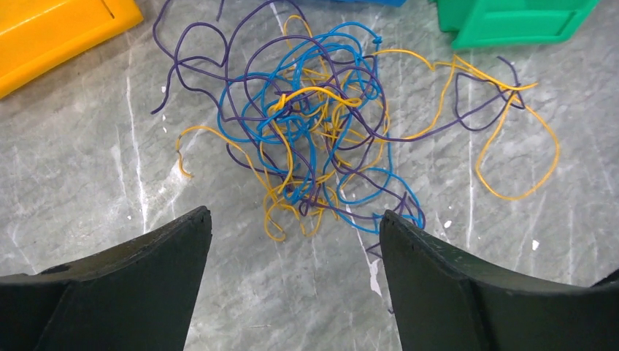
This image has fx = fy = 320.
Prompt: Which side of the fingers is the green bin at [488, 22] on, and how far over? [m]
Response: 0.147 m to the right, more or less.

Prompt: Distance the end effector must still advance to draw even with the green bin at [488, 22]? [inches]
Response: Roughly 6.7 in ahead of the tips.

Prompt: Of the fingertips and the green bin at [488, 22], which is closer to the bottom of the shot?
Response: The fingertips are nearer the bottom of the shot than the green bin at [488, 22].

